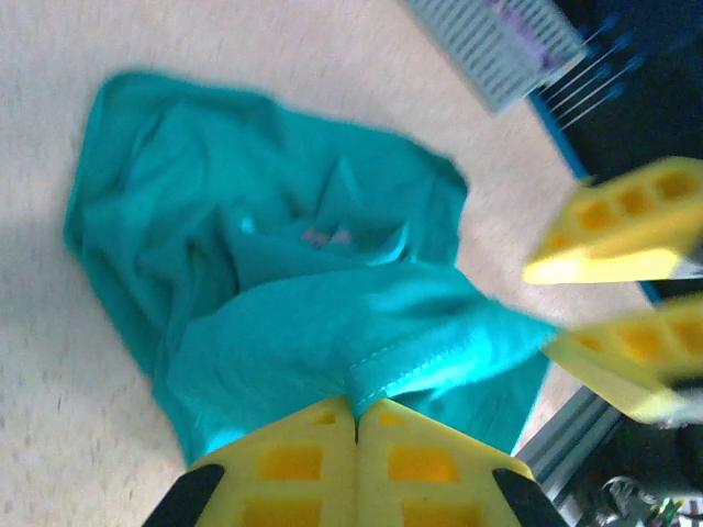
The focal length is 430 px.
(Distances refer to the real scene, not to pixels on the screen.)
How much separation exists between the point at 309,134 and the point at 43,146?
19.0 cm

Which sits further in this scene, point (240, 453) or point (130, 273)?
point (130, 273)

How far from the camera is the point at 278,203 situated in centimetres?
31.9

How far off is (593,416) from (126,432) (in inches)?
17.41

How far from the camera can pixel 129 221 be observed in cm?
24.1

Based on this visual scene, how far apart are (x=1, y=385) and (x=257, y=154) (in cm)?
21.0

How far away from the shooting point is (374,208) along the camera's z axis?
1.230ft

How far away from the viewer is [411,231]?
39.9 centimetres

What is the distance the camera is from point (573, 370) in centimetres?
14.1

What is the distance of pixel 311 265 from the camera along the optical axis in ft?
0.758

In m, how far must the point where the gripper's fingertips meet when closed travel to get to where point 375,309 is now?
0.032

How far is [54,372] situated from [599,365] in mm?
259

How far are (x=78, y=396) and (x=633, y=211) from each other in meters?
0.274

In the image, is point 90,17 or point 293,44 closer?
point 90,17

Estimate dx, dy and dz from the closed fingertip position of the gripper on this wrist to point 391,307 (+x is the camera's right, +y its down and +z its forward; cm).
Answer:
(1.0, -2.2, 2.5)

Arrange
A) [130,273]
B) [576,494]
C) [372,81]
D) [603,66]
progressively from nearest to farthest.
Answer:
[130,273], [576,494], [372,81], [603,66]

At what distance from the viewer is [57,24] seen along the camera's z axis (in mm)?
313

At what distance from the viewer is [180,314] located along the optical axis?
0.756 feet

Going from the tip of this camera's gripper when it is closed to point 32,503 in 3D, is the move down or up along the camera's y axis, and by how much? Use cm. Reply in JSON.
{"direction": "down", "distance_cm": 8.3}

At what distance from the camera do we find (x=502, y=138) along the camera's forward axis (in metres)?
0.587

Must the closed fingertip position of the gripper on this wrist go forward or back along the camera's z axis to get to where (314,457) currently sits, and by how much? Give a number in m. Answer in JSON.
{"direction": "back", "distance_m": 0.023}

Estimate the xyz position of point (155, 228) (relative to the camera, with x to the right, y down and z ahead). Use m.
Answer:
(-0.115, -0.020, 0.250)

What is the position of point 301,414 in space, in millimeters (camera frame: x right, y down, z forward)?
(-9, 29, 80)

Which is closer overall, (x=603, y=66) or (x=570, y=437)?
(x=570, y=437)

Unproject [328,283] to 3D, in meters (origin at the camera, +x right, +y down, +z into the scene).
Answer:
(-0.007, 0.006, 0.132)

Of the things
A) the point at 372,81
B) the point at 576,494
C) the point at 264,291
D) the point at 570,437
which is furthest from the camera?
the point at 372,81

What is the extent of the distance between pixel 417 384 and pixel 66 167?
283mm
